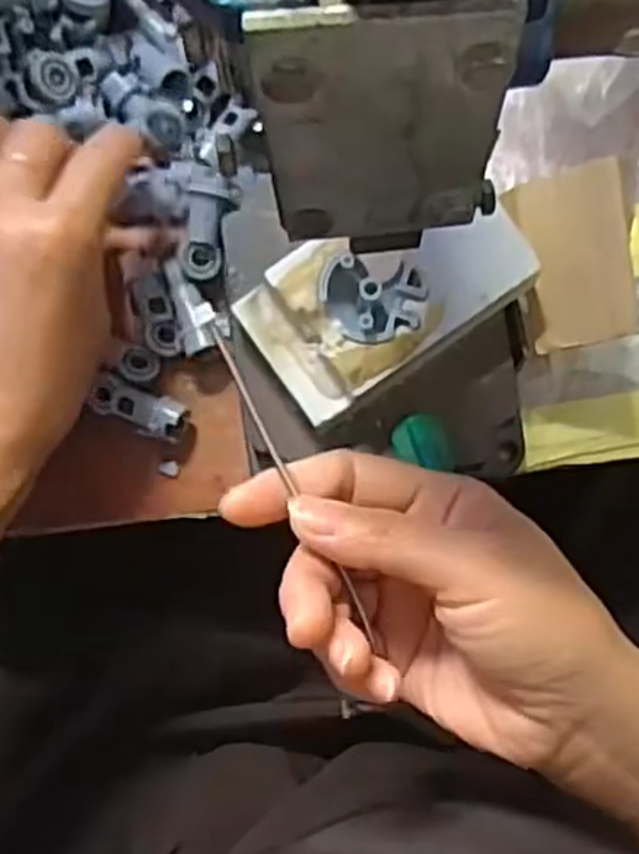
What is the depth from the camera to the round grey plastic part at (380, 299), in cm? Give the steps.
Opposite edges: (319, 294), (429, 294)
Real size across the line of sight: about 4.2 cm
Apparent size = 429 - 319 = 110 px
Focal length: about 890 px
Depth = focal length * real size / apparent size = 890 * 4.2 / 110 = 34.0 cm
